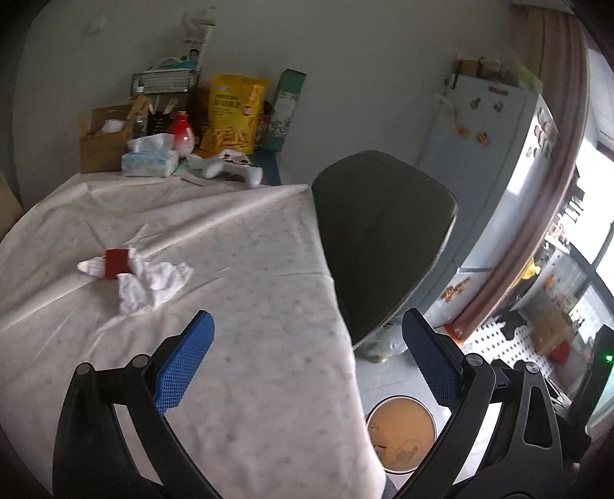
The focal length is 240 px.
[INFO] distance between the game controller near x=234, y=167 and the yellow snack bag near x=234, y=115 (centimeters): 27
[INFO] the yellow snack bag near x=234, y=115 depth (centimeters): 66
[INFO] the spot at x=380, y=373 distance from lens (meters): 0.99
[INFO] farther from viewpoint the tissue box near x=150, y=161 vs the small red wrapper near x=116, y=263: tissue box
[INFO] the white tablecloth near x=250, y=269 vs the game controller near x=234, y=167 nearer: white tablecloth
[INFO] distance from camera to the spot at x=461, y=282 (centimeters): 95
